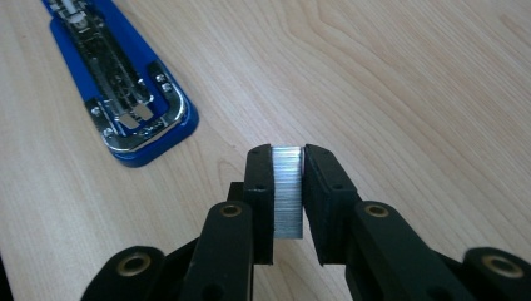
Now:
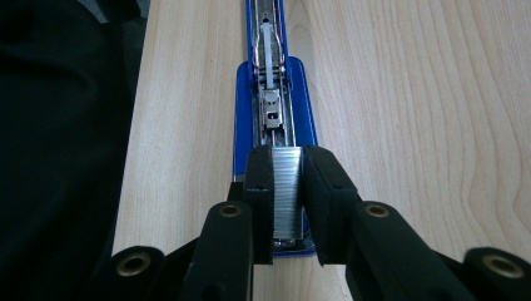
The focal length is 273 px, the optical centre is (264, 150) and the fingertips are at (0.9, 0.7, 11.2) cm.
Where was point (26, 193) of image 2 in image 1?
out of view
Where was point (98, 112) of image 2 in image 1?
out of view
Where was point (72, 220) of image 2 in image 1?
out of view
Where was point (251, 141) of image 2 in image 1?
[89, 69]
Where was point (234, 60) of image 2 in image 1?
[47, 25]
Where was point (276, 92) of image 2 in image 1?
[80, 14]
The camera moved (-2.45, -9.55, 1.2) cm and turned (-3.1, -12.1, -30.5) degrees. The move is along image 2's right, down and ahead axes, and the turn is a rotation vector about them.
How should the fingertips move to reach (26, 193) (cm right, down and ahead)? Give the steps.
Match in image 1: out of view, so can't triangulate
Depth ≈ 19.3 cm
Right of the camera ≈ -17.0 cm
Down from the camera ≈ 3.1 cm
Offset = (right, down, depth) − fingertips = (-17.0, 3.1, 19.3) − (0.9, 0.7, 11.2) = (-17.9, 2.4, 8.1) cm
Would closing now pinch that exact spot? no
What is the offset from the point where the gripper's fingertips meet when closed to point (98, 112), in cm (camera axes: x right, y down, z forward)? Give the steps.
Match in image 1: out of view, so can't triangulate
Depth ≈ 23.2 cm
Right of the camera ≈ -14.3 cm
Down from the camera ≈ -3.3 cm
Offset = (right, down, depth) − fingertips = (-14.3, -3.3, 23.2) − (0.9, 0.7, 11.2) = (-15.2, -4.0, 12.0) cm
Would closing now pinch that exact spot? no
